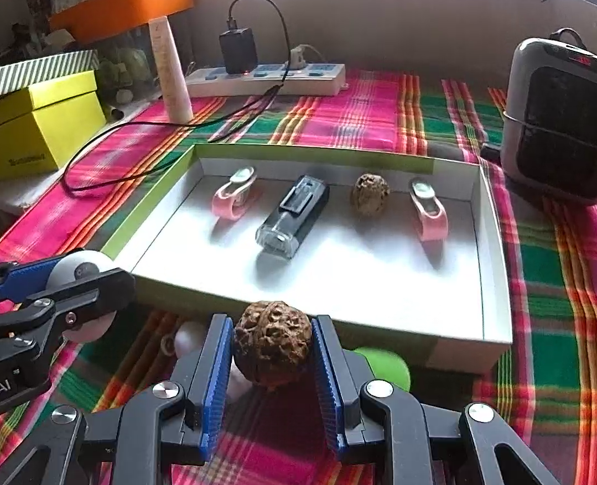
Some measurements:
**Question:** How far away from the viewer does the surface at (16, 440) sit? A rough figure will do.
**Answer:** approx. 131mm

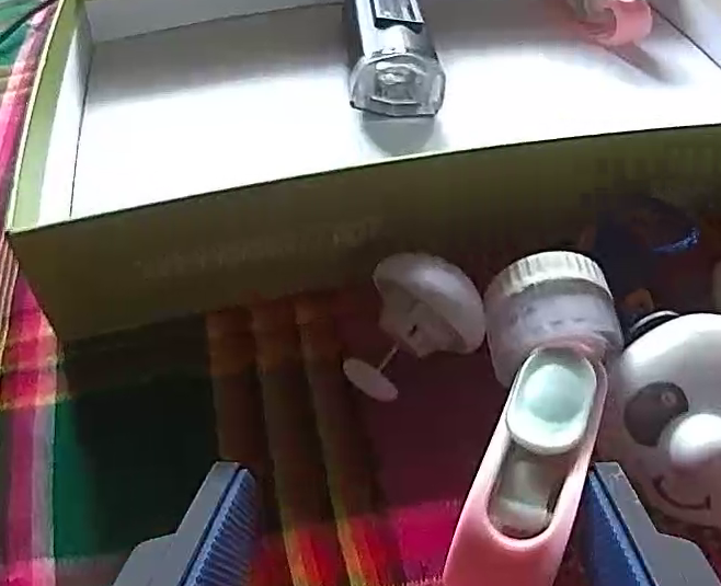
**Question:** How far away from the viewer does the surface at (169, 177) sit? A rough figure will do.
**Answer:** approx. 182mm

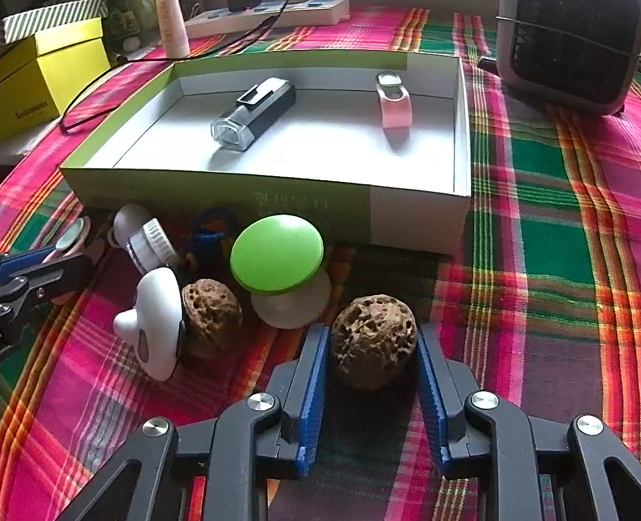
**Question:** How far away from the viewer does the surface at (161, 111) sit? A rough figure will do.
**Answer:** approx. 261mm

